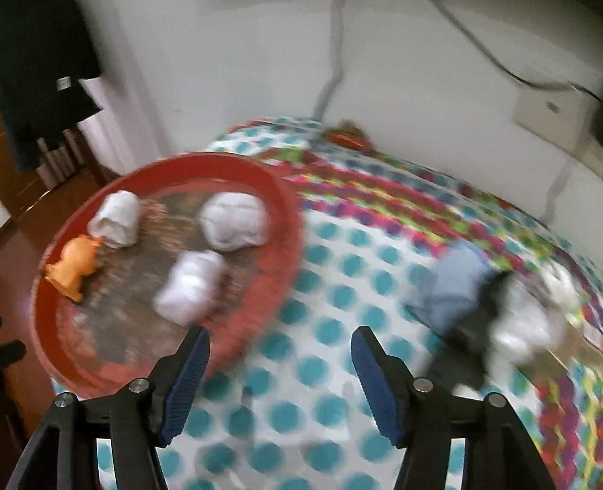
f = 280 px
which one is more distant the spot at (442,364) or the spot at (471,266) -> The spot at (471,266)
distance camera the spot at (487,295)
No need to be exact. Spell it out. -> One hundred eighty-seven millimetres
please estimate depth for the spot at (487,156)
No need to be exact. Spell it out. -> Two hundred eighty-seven millimetres
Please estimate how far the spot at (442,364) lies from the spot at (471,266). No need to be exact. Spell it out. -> Ninety millimetres
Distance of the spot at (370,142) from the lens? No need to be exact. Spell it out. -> Three hundred ninety-five millimetres
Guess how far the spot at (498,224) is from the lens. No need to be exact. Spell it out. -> Two hundred seventy-eight millimetres
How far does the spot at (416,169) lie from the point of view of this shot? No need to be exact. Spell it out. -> Three hundred fifty-three millimetres
